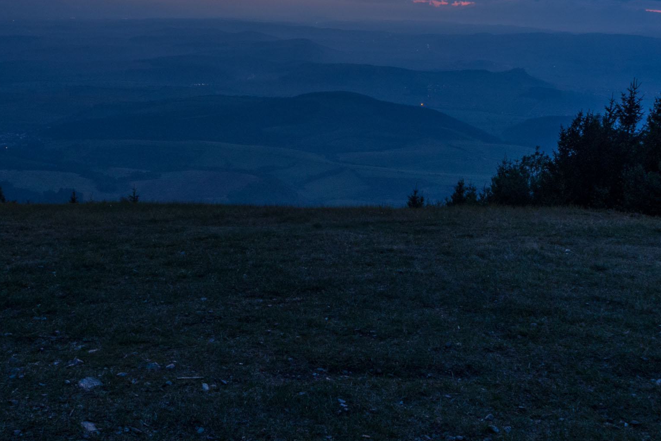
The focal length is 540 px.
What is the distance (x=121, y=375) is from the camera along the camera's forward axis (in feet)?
22.0

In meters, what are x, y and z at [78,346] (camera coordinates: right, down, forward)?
(-3.59, 1.79, 7.65)

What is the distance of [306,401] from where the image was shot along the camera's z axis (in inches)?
245

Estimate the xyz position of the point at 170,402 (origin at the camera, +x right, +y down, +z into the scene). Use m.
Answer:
(-1.80, 2.05, 6.09)

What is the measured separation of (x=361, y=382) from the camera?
681 cm

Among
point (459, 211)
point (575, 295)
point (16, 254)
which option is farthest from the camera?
point (459, 211)

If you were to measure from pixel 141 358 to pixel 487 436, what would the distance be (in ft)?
14.7

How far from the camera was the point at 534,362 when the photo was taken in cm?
749

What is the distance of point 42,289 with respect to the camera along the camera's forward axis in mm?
9953

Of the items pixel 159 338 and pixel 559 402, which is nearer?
pixel 559 402

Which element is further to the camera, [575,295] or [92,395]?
[575,295]

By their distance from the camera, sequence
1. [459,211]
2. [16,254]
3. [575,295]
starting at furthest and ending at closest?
[459,211] > [16,254] > [575,295]

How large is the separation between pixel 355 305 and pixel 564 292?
4027 mm

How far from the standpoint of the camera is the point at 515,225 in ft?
54.1

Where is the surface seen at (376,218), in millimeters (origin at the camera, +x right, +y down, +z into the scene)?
(1524, -81, 17937)

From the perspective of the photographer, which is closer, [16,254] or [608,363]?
[608,363]

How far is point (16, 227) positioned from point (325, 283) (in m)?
10.1

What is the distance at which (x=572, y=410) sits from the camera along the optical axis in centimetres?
632

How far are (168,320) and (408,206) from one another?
56.7 feet

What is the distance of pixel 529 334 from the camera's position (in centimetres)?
842

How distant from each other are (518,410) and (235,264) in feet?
23.5

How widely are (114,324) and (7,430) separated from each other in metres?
3.13

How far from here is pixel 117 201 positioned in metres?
22.0
